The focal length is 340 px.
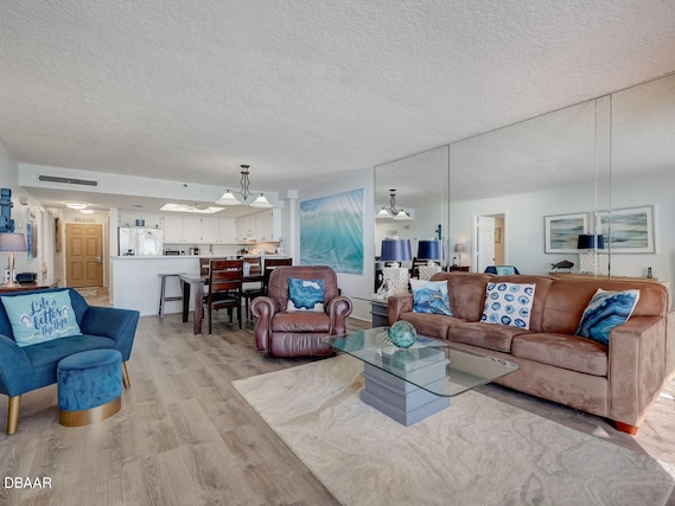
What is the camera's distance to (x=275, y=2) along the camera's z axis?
179 cm

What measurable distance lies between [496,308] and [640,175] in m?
1.65

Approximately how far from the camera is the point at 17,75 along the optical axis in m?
2.52

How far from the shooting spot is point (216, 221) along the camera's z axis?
9285mm

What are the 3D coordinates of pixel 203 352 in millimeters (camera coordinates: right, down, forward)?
(-1501, 1114, 3792)

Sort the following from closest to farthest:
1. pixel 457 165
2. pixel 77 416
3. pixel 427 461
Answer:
pixel 427 461 → pixel 77 416 → pixel 457 165

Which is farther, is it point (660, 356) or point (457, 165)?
point (457, 165)

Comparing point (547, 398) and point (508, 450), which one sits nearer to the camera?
point (508, 450)

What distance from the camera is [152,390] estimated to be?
2786 mm

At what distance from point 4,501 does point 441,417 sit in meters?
2.36

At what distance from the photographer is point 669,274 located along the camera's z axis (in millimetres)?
2819

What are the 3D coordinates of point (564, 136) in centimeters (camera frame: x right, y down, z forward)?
(220, -113, 332)

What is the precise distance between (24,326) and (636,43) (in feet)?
14.9

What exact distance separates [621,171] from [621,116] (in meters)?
0.46

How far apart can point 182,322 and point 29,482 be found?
3715 mm

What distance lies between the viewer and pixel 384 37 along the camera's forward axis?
2086 millimetres

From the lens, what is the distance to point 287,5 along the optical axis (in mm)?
1811

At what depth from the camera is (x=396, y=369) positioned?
213 cm

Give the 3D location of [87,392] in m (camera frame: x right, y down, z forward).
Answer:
(-1.63, 0.91, 2.20)

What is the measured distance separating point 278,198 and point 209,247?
2.95 metres

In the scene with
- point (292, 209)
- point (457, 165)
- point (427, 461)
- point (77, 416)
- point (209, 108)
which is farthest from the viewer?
point (292, 209)

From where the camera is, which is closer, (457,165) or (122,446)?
(122,446)

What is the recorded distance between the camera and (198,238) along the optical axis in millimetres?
8924
